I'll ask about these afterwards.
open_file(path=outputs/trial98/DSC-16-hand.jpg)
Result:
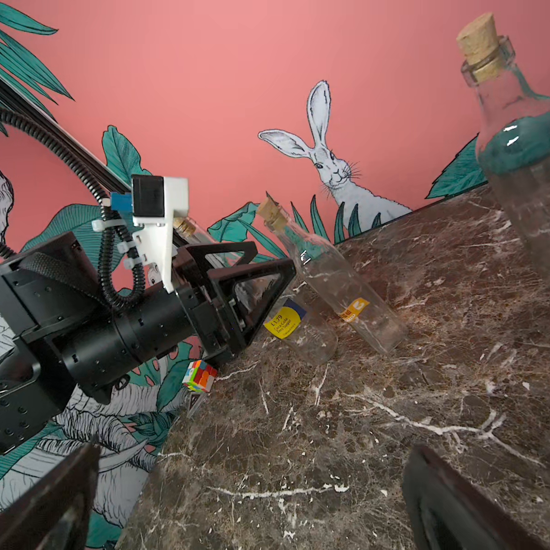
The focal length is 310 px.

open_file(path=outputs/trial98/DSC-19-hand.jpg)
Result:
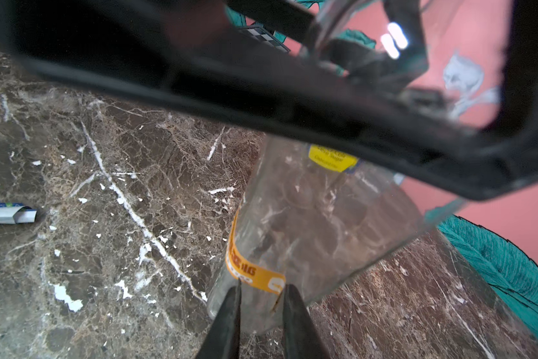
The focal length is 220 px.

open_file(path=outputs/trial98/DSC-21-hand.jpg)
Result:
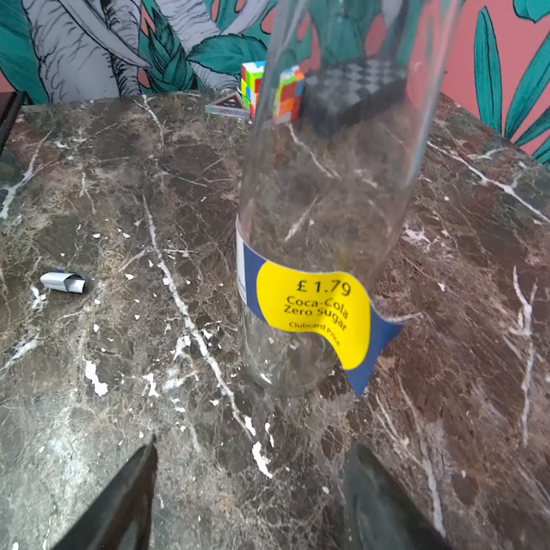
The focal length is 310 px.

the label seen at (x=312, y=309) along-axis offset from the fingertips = 0.061m.
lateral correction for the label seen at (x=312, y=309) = Right.
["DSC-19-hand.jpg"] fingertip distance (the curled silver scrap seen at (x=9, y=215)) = 0.252m.
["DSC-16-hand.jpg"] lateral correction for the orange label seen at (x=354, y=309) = Right.
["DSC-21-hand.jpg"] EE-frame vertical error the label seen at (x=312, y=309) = Up by 0.013m.
